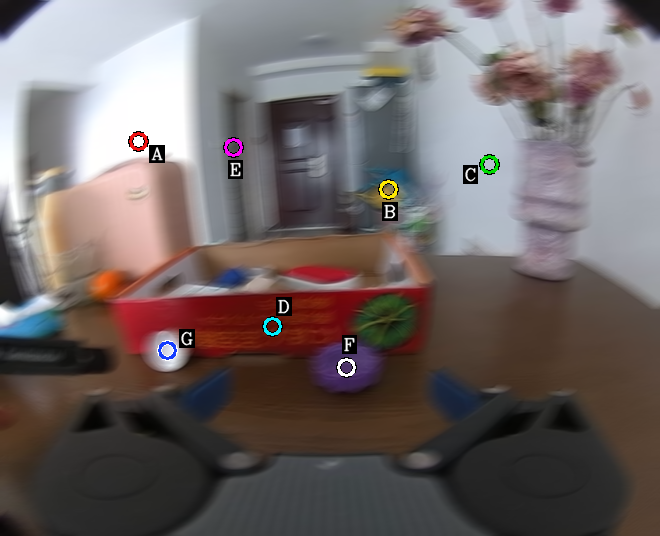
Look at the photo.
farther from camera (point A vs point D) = point A
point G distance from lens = 28 cm
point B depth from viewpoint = 252 cm
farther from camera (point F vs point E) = point E
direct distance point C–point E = 330 cm
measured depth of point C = 109 cm
